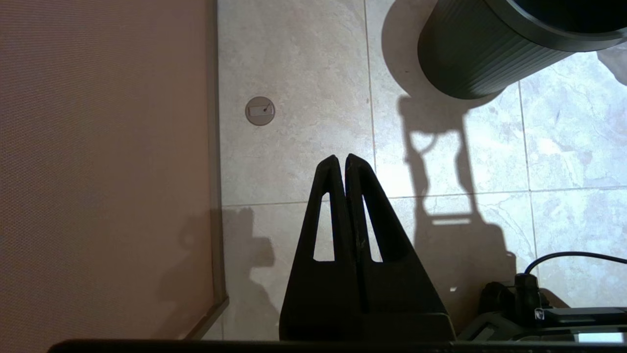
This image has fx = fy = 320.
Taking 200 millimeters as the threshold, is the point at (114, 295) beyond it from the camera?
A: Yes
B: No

A

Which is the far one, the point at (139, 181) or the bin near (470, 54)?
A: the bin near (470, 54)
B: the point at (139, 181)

A

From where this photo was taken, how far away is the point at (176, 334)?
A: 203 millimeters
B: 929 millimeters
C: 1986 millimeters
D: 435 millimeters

D

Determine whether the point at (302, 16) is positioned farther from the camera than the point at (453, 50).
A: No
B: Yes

B

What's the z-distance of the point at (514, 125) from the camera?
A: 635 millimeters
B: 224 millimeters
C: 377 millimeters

A

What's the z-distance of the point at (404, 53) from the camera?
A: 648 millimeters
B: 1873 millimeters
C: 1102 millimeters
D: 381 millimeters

A

